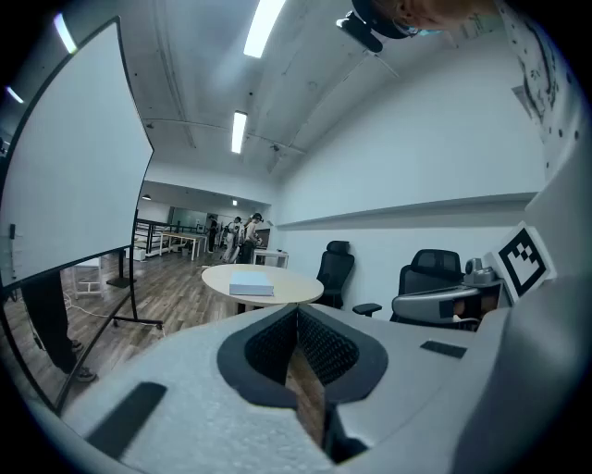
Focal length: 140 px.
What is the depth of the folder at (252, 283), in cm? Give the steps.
True size ≈ 24.3 cm
Endpoints: (229, 283), (272, 283)
Apparent size = 272 - 229 = 43 px
Distance = focal length · true size / apparent size = 140 · 24.3 / 43 = 79.1 cm
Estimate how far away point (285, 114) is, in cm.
211.3
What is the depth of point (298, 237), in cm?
296.1
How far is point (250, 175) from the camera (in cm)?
401.4
